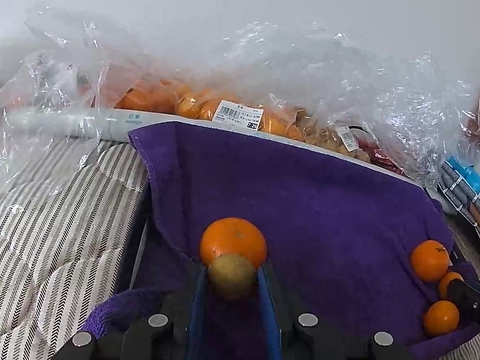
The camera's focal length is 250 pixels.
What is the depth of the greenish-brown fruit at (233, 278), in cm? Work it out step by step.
True size: about 2.4 cm
Endpoints: (224, 253), (241, 297)
Size in pixels = sqrt((241 - 224)^2 + (297 - 253)^2) = 47 px
Distance = focal length * true size / size in pixels = 250 * 2.4 / 47 = 12.8 cm
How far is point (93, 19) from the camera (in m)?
0.145
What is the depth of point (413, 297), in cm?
17.4
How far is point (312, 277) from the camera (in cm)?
17.2
